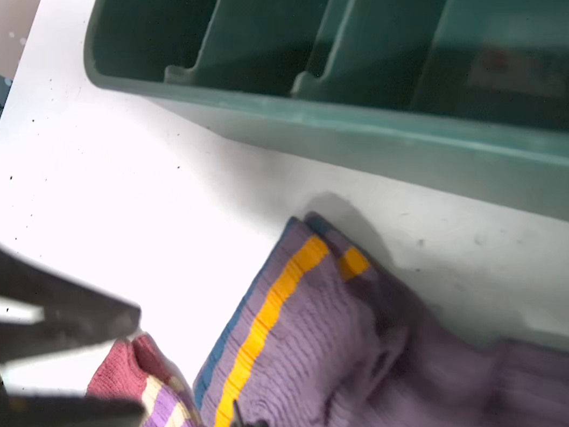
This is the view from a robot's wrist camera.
[request] Quick check: how far is pixel [41, 25] from pixel [372, 393] (inches)?
[reply] 20.8 inches
[request] When you look at this photo, can you tell me which of the two, pixel [41, 25] or pixel [372, 393], is positioned farther away from the camera that took it?
[reply] pixel [41, 25]
[request] Which one's further back, pixel [452, 324] or pixel [394, 137]?
[reply] pixel [452, 324]
